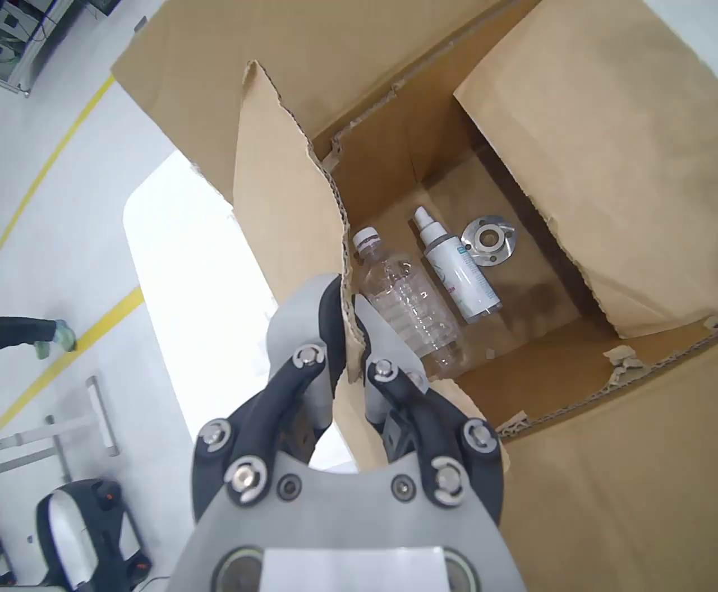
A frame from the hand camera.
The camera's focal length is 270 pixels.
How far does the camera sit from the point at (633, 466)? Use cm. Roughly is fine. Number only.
13

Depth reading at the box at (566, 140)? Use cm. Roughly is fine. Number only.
16

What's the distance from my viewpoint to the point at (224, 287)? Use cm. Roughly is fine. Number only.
43

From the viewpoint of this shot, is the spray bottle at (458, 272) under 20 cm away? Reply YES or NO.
NO

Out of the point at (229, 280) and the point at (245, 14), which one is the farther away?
point at (229, 280)

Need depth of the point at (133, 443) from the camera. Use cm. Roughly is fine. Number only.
139

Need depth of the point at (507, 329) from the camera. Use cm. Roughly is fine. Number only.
29

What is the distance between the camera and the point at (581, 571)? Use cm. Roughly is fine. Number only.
13

